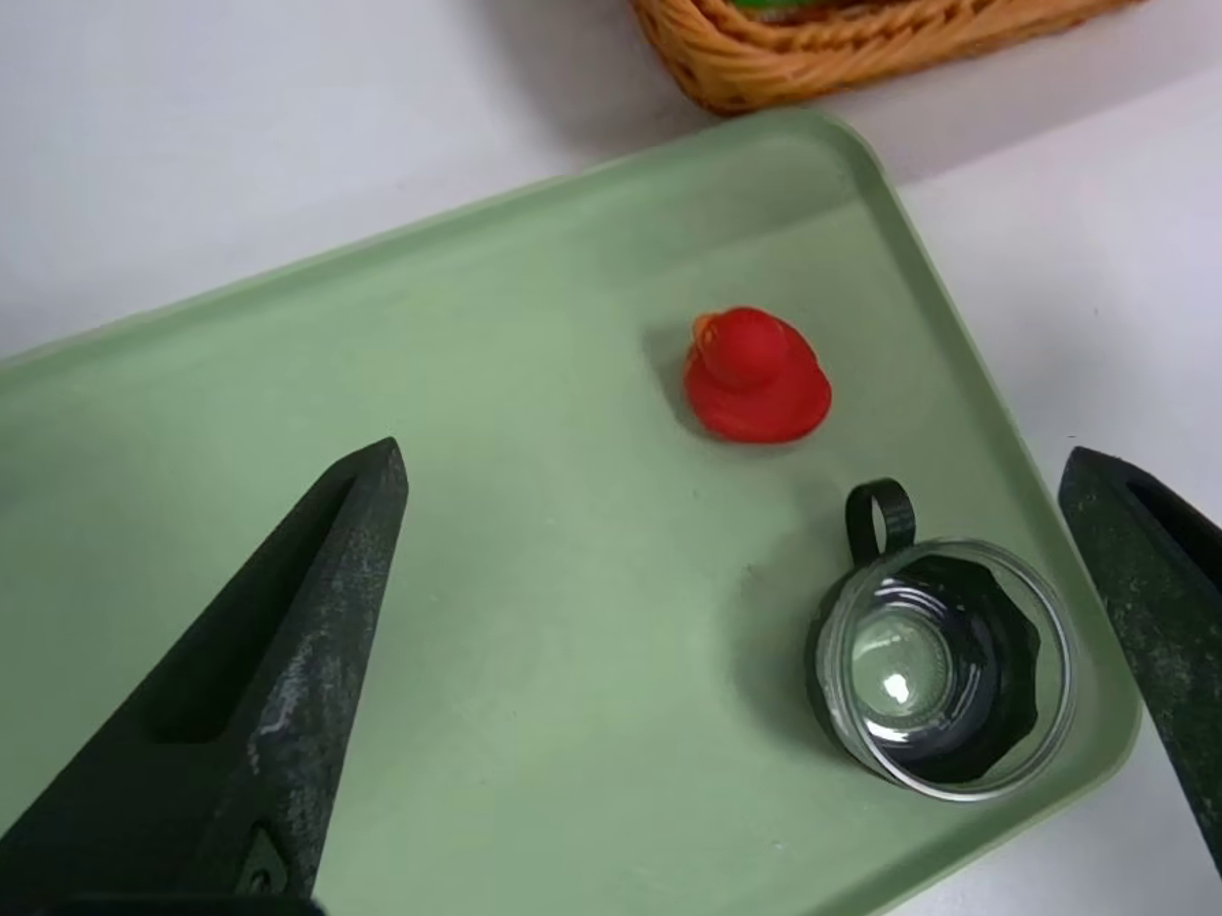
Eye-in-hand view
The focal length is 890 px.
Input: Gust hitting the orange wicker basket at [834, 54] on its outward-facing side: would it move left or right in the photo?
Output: Left
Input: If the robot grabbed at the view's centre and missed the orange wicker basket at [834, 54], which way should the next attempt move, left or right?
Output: Right
